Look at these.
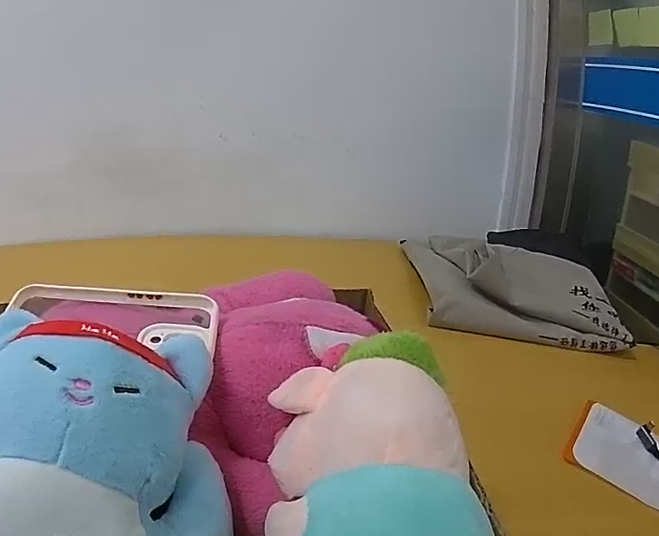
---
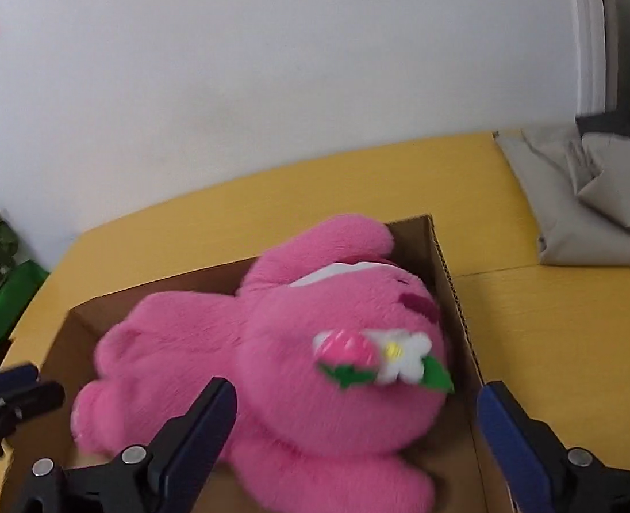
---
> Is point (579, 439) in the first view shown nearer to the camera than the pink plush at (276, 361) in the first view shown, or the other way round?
pink plush at (276, 361) in the first view shown
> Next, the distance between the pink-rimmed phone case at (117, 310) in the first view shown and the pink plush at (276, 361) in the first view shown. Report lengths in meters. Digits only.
0.111
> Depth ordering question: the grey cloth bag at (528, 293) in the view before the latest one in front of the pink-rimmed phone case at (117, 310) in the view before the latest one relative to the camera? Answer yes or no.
no
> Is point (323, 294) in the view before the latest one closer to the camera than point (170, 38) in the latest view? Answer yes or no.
yes
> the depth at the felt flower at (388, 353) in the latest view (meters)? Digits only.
0.146
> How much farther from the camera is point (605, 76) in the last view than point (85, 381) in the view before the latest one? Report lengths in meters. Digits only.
0.263
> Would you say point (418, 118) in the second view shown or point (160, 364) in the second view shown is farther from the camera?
point (418, 118) in the second view shown
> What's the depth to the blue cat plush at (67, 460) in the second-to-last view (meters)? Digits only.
0.181
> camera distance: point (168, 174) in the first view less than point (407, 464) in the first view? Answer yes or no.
no
